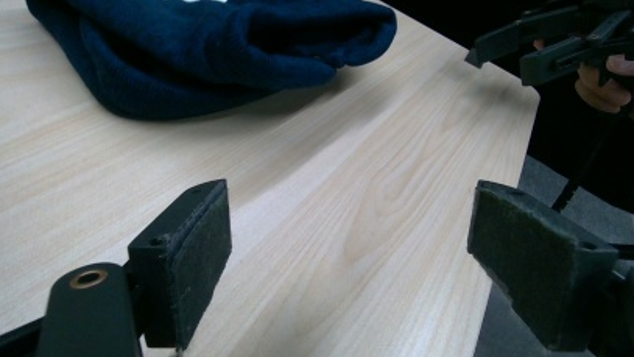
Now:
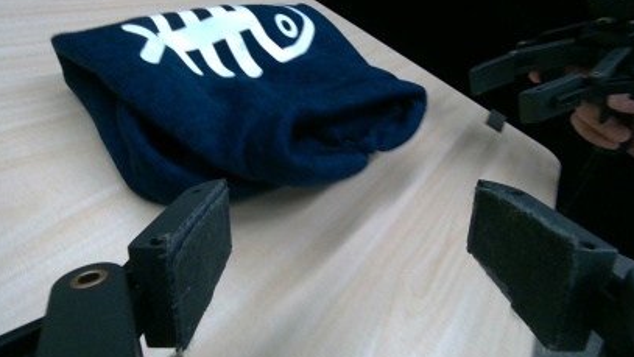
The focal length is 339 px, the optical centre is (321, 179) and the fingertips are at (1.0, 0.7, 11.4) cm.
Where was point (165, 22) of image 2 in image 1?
out of view
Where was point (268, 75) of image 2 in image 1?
[234, 0]
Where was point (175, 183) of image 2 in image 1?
[140, 88]
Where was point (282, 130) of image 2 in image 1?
[238, 22]
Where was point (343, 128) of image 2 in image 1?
[310, 48]
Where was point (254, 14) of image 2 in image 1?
out of view
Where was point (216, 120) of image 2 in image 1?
[178, 30]
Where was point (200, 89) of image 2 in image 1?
[162, 7]
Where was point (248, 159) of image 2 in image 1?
[209, 57]
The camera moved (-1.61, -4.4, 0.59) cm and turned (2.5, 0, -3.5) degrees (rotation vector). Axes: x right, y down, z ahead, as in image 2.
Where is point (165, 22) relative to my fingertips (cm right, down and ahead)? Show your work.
Match in image 1: out of view, so can't triangulate
Depth ≈ 20.6 cm
Right of the camera = (x - centre x) × depth / focal length = (165 - 321) × 20.6 / 339 = -9.5 cm
Down from the camera = (y - centre y) × depth / focal length = (22 - 179) × 20.6 / 339 = -9.5 cm
From the fingertips = (right, down, depth) - fingertips = (-9.5, -9.5, 20.6) - (1.0, 0.7, 11.4) = (-10.5, -10.2, 9.2) cm
Would the fingertips close on that exact spot? no
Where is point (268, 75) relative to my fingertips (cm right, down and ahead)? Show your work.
Match in image 1: (234, 0)
Lens distortion: small
Without the rotation = (234, 0) rotated by (-2.5, 0, 3.5) degrees = (246, 14)
Disparity in y = 14 - 75 = -61 px
Pixels from centre = 14 - 179 = -165 px
Depth = (focal length × move down - pixels from centre × move ahead) / disparity = (339 × (-4.4) - (-165) × 0.59) / (-61) = (-1491.6 - (-97.35)) / (-61) = -1394.25 / (-61) = 22.9 cm
Right of the camera = (x - centre x) × depth / focal length = (268 - 321) × 22.9 / 339 = -3.6 cm
Down from the camera = (y - centre y) × depth / focal length = (75 - 179) × 22.9 / 339 = -7.0 cm
From the fingertips = (right, down, depth) - fingertips = (-3.6, -7.0, 22.9) - (1.0, 0.7, 11.4) = (-4.6, -7.7, 11.5) cm
Would the fingertips close on that exact spot? no
